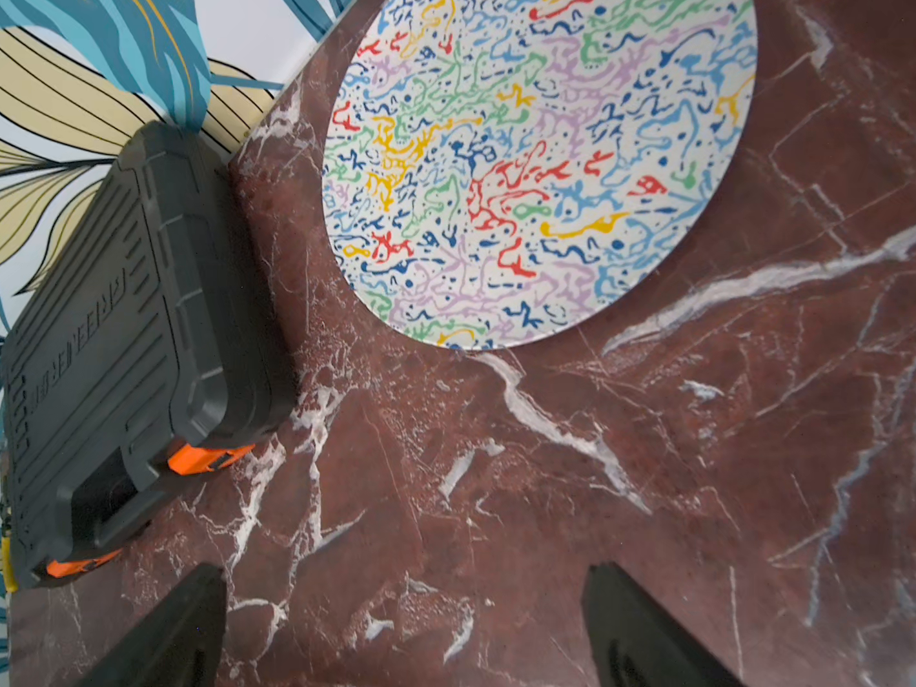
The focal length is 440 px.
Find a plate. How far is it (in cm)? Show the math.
Location: (539, 112)
Opposite edges: (325, 152), (733, 152)
Span in the image = 733 - 325 = 408 px
Physical span: about 25.2 cm
Distance from the camera = focal length * physical span / span in the image = 440 * 25.2 / 408 = 27.2 cm
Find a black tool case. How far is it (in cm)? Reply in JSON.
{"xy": [144, 357], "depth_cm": 33.0}
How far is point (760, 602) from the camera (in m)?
0.183
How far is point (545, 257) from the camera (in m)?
0.242
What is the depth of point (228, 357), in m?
0.295
